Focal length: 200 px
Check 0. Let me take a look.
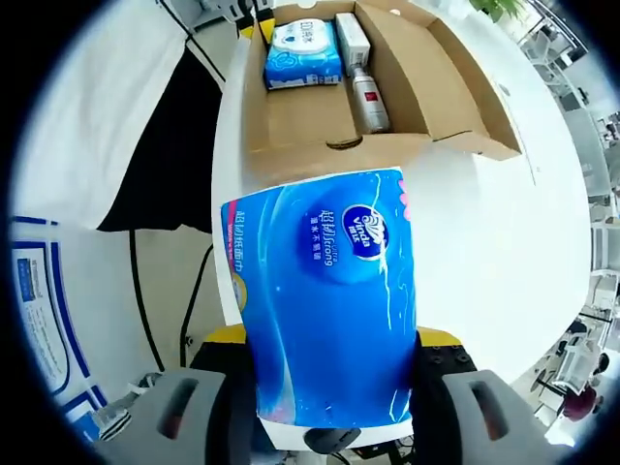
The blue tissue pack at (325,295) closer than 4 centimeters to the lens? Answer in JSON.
{"value": false}
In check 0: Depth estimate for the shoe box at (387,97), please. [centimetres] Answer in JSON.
{"value_cm": 18.9}
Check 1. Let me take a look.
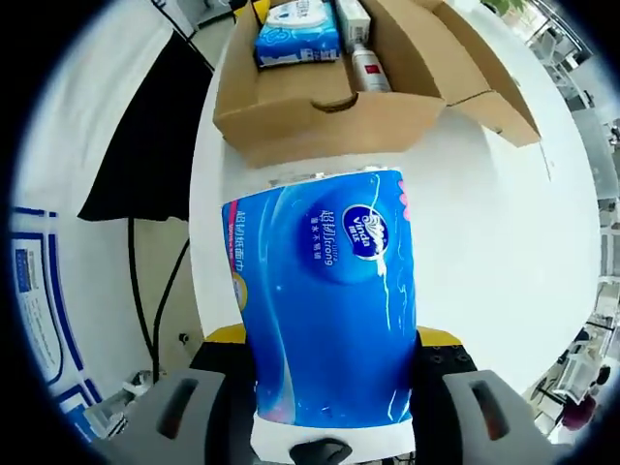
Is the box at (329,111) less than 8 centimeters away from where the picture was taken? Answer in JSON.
{"value": false}
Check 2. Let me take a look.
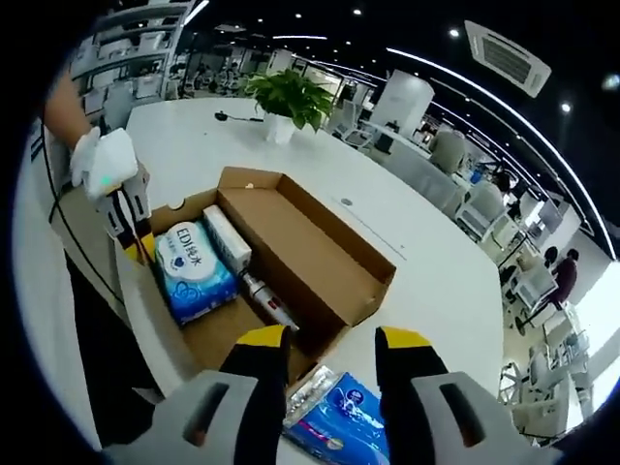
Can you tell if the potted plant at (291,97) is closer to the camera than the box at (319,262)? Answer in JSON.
{"value": false}
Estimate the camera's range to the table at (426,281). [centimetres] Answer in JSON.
{"value_cm": 48.3}
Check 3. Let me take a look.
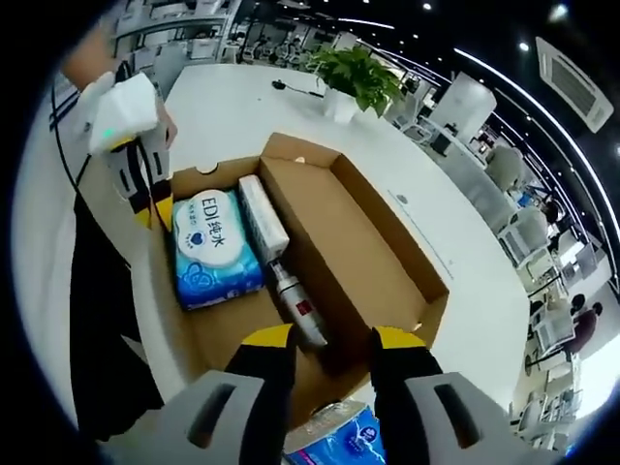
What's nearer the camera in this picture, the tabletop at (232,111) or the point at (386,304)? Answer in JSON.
{"value": "point at (386,304)"}
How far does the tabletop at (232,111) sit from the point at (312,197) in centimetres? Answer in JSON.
{"value_cm": 49.7}
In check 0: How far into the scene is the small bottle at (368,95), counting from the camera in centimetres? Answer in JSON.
{"value_cm": 20.0}
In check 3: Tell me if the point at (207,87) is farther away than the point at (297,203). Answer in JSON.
{"value": true}
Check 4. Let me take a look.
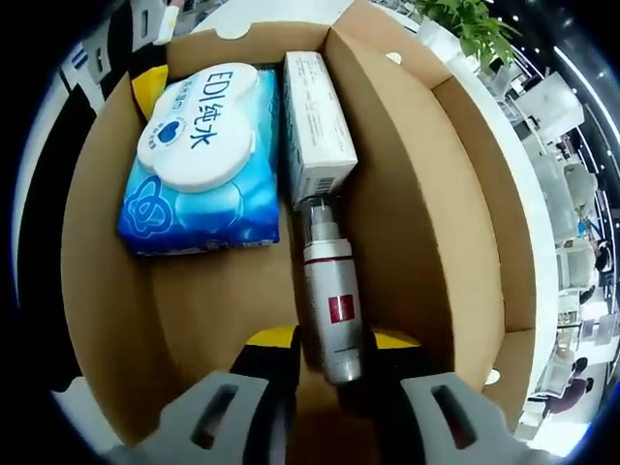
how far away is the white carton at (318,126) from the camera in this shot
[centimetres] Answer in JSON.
{"value_cm": 9.5}
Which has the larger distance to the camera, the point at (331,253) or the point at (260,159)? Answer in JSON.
{"value": "point at (331,253)"}
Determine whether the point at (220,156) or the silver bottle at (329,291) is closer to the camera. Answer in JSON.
{"value": "point at (220,156)"}
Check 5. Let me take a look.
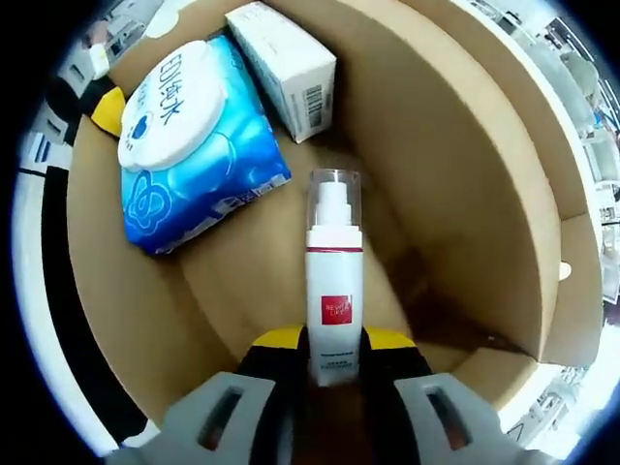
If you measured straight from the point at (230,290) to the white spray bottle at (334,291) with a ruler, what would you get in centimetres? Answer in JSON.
{"value_cm": 7.1}
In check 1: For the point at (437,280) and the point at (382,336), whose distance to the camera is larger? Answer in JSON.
{"value": "point at (437,280)"}
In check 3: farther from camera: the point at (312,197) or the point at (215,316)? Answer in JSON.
{"value": "point at (312,197)"}
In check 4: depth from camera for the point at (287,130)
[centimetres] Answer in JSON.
{"value_cm": 11.4}
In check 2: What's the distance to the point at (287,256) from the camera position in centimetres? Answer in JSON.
{"value_cm": 26.4}
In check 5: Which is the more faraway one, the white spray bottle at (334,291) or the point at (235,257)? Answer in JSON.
{"value": "point at (235,257)"}
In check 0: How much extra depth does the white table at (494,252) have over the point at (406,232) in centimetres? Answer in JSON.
{"value_cm": 15.3}
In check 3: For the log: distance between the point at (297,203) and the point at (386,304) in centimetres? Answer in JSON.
{"value_cm": 15.3}
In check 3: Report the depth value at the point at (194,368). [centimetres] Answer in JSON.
{"value_cm": 15.8}
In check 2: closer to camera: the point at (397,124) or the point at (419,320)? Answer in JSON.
{"value": "point at (419,320)"}
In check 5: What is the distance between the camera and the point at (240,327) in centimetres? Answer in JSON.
{"value_cm": 11.9}
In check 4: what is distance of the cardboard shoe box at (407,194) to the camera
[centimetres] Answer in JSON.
{"value_cm": 7.8}
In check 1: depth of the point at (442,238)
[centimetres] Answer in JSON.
{"value_cm": 18.6}
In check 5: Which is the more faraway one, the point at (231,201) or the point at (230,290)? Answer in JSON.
{"value": "point at (230,290)"}
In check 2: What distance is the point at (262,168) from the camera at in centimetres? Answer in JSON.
{"value_cm": 59.0}
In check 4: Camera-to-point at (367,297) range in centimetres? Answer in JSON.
{"value_cm": 11.6}
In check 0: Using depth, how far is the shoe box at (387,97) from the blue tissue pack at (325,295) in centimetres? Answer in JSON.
{"value_cm": 22.7}
